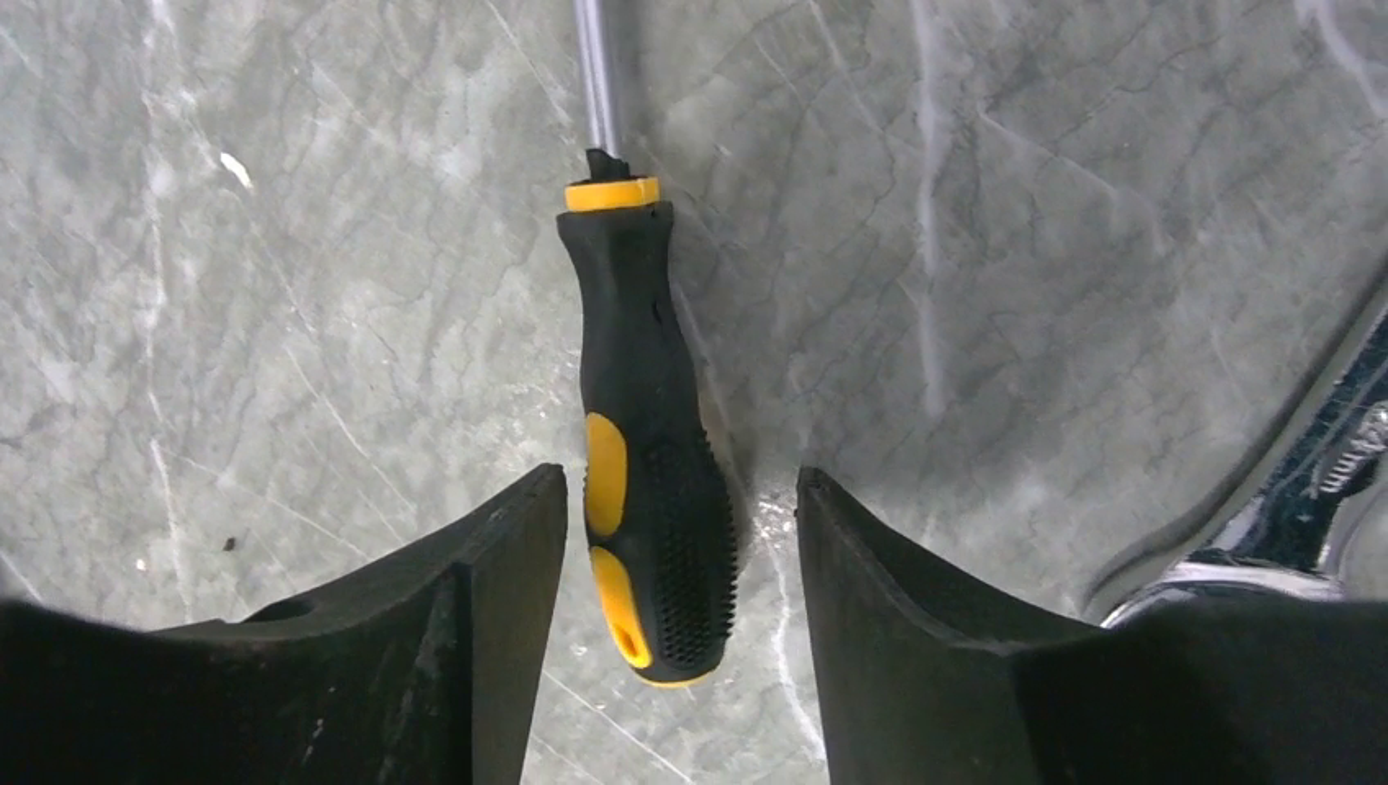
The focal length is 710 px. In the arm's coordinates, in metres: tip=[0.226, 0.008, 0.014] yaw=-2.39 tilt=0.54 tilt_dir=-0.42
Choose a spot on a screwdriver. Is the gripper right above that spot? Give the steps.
Screwdriver: at (657, 507)
Where the gripper would land: (679, 478)
Gap right in the picture ≈ 0.001 m
Gap up in the picture ≈ 0.004 m
Picture right, in the arm's axes = (cos(yaw), sin(yaw)) = (cos(-2.39), sin(-2.39)) = (-0.731, -0.683)
Picture up, in the arm's axes = (-sin(yaw), cos(yaw)) = (0.683, -0.731)
Move = gap right × picture right + gap up × picture up = 0.001 × (-0.731, -0.683) + 0.004 × (0.683, -0.731) = (0.002, -0.004) m
Goal = tip + move = (0.226, 0.008) + (0.002, -0.004) = (0.228, 0.004) m
Distance to move = √(0.002² + (-0.004)²) = 0.004 m
Lined up (within 0.02 m)? 0.004 < 0.02, so yes
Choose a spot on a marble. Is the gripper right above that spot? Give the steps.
Marble: at (1033, 203)
Where the gripper would land: (679, 478)
Gap right in the picture ≈ 0.062 m
Gap up in the picture ≈ 0.057 m
Picture right, in the arm's axes = (cos(yaw), sin(yaw)) = (cos(-2.39), sin(-2.39)) = (-0.731, -0.683)
Picture up, in the arm's axes = (-sin(yaw), cos(yaw)) = (0.683, -0.731)
Move = gap right × picture right + gap up × picture up = 0.062 × (-0.731, -0.683) + 0.057 × (0.683, -0.731) = (-0.006, -0.084) m
Goal = tip + move = (0.226, 0.008) + (-0.006, -0.084) = (0.220, -0.076) m
Distance to move = √((-0.006)² + (-0.084)²) = 0.084 m
Lined up (within 0.02 m)? 0.084 ≥ 0.02, so no
